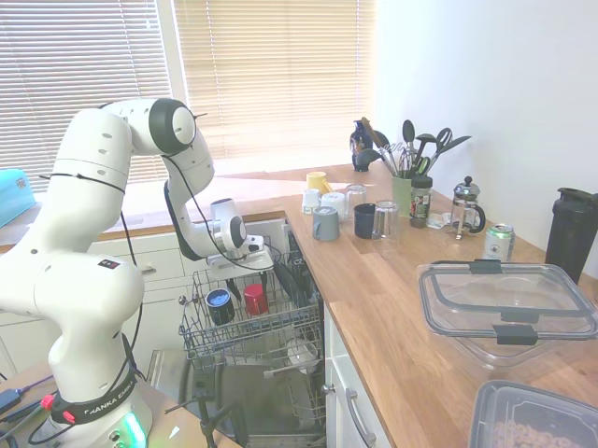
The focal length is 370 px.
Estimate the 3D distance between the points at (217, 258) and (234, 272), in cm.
7.1
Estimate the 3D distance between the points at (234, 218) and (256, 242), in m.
0.133
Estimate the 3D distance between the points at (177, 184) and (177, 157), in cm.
8.3
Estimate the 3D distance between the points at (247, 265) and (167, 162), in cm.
44.6
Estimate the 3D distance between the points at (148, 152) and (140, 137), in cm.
3.8
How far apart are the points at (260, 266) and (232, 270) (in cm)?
8.9
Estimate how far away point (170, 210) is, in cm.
92.1
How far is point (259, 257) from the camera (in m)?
1.147
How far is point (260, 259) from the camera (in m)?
1.148
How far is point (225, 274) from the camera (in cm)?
116.3
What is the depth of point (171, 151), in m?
0.690
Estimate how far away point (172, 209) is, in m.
0.919
